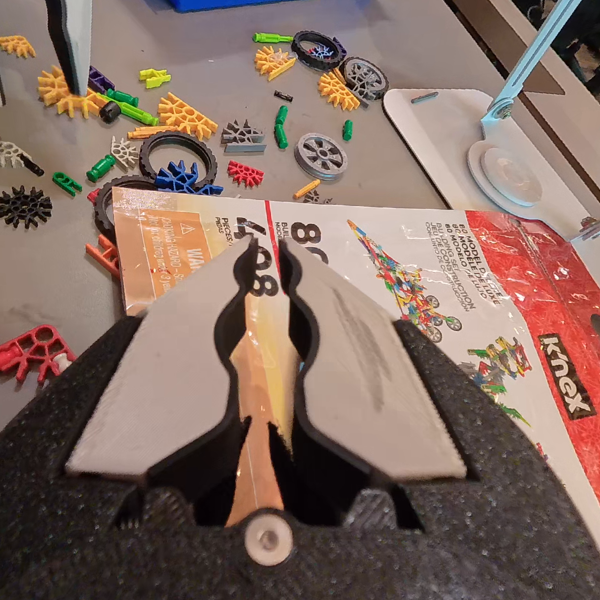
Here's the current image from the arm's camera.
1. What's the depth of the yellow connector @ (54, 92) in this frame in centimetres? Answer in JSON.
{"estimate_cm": 20.8}
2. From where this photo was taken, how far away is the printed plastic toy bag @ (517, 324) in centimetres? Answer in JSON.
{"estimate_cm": 27.4}
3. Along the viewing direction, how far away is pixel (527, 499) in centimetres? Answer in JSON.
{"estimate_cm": 6.4}
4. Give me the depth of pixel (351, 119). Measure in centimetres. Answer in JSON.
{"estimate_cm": 31.8}
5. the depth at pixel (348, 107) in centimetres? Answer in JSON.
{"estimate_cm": 31.9}
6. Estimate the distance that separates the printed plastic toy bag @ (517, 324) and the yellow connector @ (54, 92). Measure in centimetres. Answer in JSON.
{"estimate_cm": 31.4}
